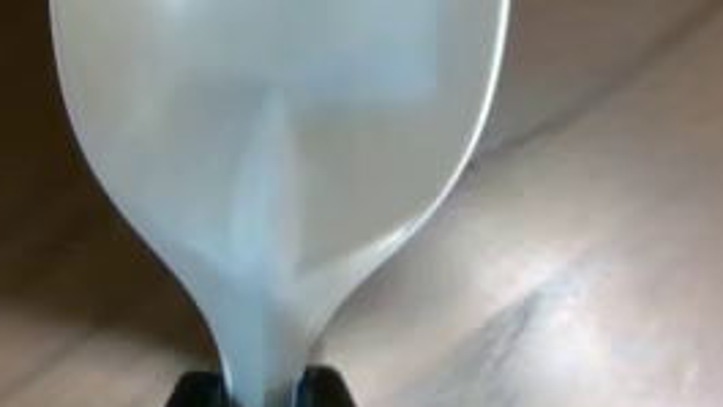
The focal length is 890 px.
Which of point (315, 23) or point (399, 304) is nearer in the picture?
point (315, 23)

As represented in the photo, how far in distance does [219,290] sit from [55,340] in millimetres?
24

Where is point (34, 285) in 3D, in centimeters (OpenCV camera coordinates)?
(-3.7, 0.9, 9.9)

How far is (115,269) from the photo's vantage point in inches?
3.85

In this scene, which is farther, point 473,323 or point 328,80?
point 473,323

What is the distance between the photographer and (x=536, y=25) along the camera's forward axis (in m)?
0.093

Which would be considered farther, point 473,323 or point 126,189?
point 473,323

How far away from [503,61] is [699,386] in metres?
0.050

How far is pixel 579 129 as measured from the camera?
0.325 ft

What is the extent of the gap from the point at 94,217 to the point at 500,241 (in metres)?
0.046

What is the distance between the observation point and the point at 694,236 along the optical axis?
0.107 metres

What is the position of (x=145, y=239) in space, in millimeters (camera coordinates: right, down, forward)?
(-23, 4, 92)

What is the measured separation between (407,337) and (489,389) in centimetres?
1.3

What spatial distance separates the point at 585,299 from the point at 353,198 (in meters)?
0.034

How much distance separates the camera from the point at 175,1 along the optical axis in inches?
3.15

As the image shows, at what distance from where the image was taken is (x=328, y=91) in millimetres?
86

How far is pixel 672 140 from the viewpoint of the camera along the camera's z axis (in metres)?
0.101

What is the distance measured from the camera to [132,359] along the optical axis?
105mm

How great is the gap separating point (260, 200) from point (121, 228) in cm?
1.7

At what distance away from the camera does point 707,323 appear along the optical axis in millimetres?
112

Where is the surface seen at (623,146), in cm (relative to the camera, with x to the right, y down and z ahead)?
(2.8, -0.6, 10.1)
